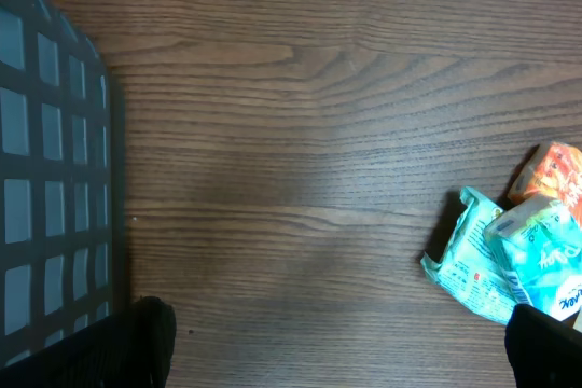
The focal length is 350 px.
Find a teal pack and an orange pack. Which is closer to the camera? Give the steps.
Teal pack: at (534, 236), depth: about 21.9 cm
Orange pack: at (565, 176), depth: about 25.2 cm
Compare the depths: 21.9 < 25.2
Closer: teal pack
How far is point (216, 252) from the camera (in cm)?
26.5
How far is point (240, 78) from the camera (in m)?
0.266
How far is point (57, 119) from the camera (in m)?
0.168
